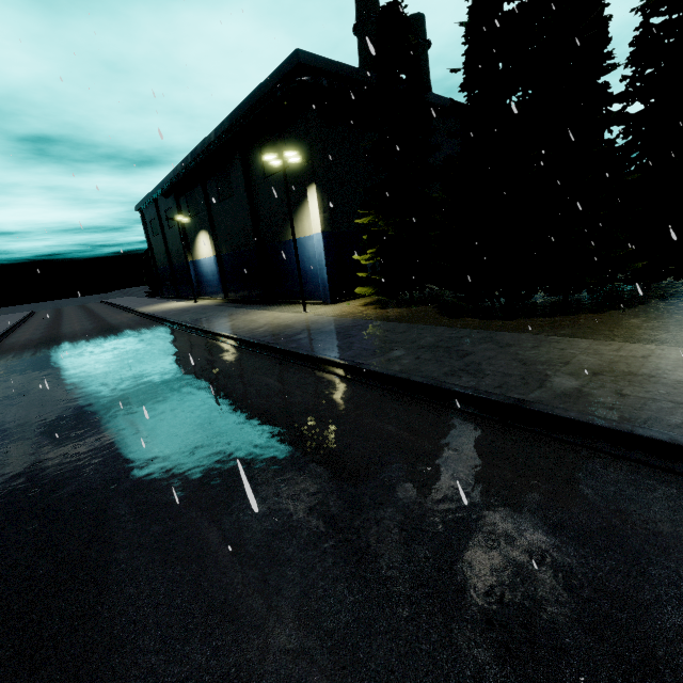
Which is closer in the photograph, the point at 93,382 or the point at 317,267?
the point at 93,382

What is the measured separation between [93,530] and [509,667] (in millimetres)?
5718

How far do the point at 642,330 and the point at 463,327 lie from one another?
5.61 metres

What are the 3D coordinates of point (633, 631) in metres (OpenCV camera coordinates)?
(2.64, 2.62, 3.09)

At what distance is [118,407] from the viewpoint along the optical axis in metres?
10.3

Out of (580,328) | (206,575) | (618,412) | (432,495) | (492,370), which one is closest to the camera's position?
(206,575)

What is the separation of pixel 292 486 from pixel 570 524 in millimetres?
3936

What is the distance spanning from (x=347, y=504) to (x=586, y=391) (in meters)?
5.55

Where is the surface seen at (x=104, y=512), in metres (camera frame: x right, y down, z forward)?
(-3.90, 2.81, 5.61)

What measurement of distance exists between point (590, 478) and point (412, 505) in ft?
8.71

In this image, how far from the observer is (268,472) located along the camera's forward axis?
242 inches

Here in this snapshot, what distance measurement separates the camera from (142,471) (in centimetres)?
669

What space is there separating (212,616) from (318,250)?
76.2 feet

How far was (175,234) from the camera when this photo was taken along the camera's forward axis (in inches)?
1957

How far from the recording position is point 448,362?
386 inches

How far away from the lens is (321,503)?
17.1 feet

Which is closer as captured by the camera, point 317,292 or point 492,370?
point 492,370

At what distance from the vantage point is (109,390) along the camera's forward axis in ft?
39.7

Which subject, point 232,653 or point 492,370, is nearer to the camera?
point 232,653

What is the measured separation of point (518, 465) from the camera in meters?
5.48

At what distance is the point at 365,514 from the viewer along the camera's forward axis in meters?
4.86

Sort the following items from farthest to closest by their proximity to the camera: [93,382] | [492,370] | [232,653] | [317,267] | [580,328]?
[317,267], [93,382], [580,328], [492,370], [232,653]

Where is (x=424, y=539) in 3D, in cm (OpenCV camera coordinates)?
(105, 251, 433)
